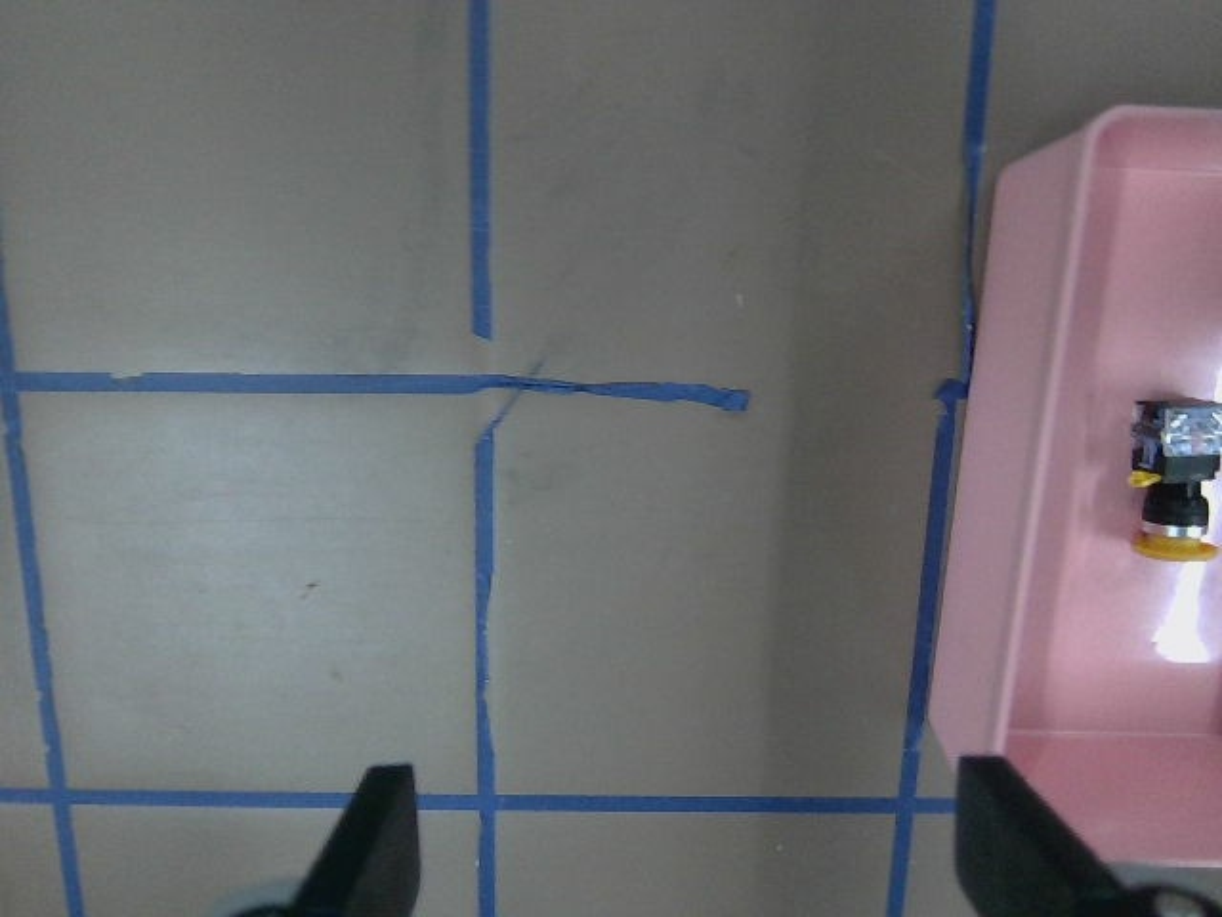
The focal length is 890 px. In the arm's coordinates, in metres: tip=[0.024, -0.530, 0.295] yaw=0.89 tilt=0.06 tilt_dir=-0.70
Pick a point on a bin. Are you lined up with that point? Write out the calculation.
Bin: pixel (993, 478)
Going straight down, the gripper lands at: (643, 479)
Error right in the picture ≈ 0.161 m
Error up in the picture ≈ 0.004 m
Picture right, in the arm's axes = (cos(yaw), sin(yaw)) = (cos(0.89), sin(0.89)) = (0.629, 0.777)
Picture up, in the arm's axes = (-sin(yaw), cos(yaw)) = (-0.777, 0.629)
Move = error right * picture right + error up * picture up = 0.161 * (0.629, 0.777) + 0.004 * (-0.777, 0.629) = (0.098, 0.128) m
Goal = tip + move = (0.024, -0.530) + (0.098, 0.128) = (0.122, -0.402) m
Length of the move = sqrt(0.098^2 + 0.128^2) = 0.161 m
Lined up (within 0.02 m)? 0.161 >= 0.02, so no
